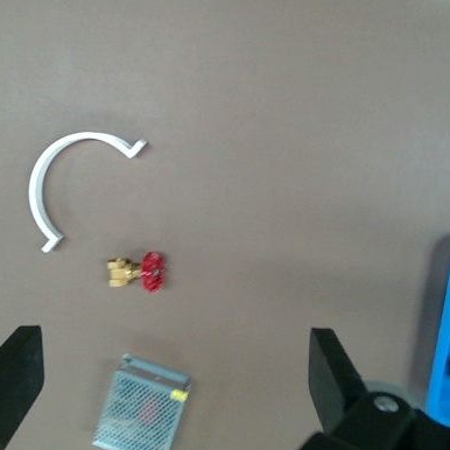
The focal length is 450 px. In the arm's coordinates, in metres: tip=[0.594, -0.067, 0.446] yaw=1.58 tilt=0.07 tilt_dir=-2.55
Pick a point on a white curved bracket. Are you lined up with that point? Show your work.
White curved bracket: pixel (128, 150)
Spot straight below the gripper: (211, 219)
Gap right in the image ~ -0.106 m
Gap up in the image ~ 0.093 m
Image right, in the arm's axes = (cos(yaw), sin(yaw)) = (cos(1.58), sin(1.58)) = (-0.009, 1.000)
Image up, in the arm's axes = (-sin(yaw), cos(yaw)) = (-1.000, -0.009)
Move = gap right * image right + gap up * image up = -0.106 * (-0.009, 1.000) + 0.093 * (-1.000, -0.009) = (-0.092, -0.107) m
Goal = tip + move = (0.594, -0.067) + (-0.092, -0.107) = (0.502, -0.174) m
Distance to move = sqrt((-0.092)**2 + (-0.107)**2) = 0.141 m
Lined up (within 0.02 m)? 0.141 >= 0.02, so no
